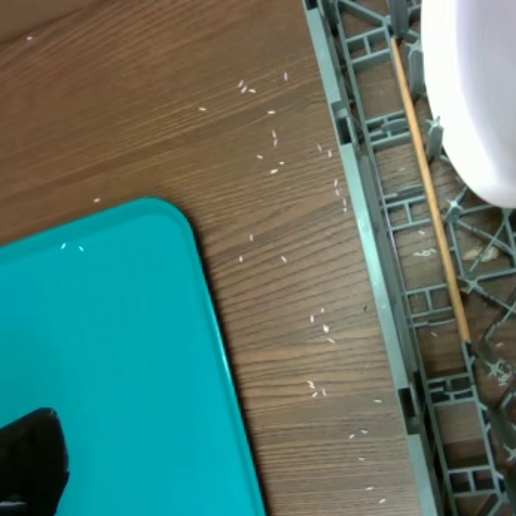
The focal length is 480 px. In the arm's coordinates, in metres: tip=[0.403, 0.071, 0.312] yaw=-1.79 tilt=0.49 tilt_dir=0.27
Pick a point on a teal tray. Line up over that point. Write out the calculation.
Teal tray: at (86, 336)
Where the gripper would land: (379, 317)
Error right in the picture ≈ -0.296 m
Error up in the picture ≈ -0.041 m
Picture right, in the arm's axes = (cos(yaw), sin(yaw)) = (cos(-1.79), sin(-1.79)) = (-0.217, -0.976)
Picture up, in the arm's axes = (-sin(yaw), cos(yaw)) = (0.976, -0.217)
Move = error right · picture right + error up · picture up = -0.296 · (-0.217, -0.976) + (-0.041) · (0.976, -0.217) = (0.024, 0.298) m
Target = tip + move = (0.403, 0.071) + (0.024, 0.298) = (0.427, 0.369) m
Distance to move = √(0.024² + 0.298²) = 0.299 m
Lined up before moving (within 0.02 m)? 0.299 ≥ 0.02, so no
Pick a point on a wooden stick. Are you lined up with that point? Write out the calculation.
Wooden stick: at (397, 63)
Where the gripper would land: (379, 317)
Error right in the picture ≈ 0.008 m
Error up in the picture ≈ 0.191 m
Picture right, in the arm's axes = (cos(yaw), sin(yaw)) = (cos(-1.79), sin(-1.79)) = (-0.217, -0.976)
Picture up, in the arm's axes = (-sin(yaw), cos(yaw)) = (0.976, -0.217)
Move = error right · picture right + error up · picture up = 0.008 · (-0.217, -0.976) + 0.191 · (0.976, -0.217) = (0.185, -0.049) m
Target = tip + move = (0.403, 0.071) + (0.185, -0.049) = (0.588, 0.022) m
Distance to move = √(0.185² + (-0.049)²) = 0.191 m
Lined up (within 0.02 m)? 0.191 ≥ 0.02, so no
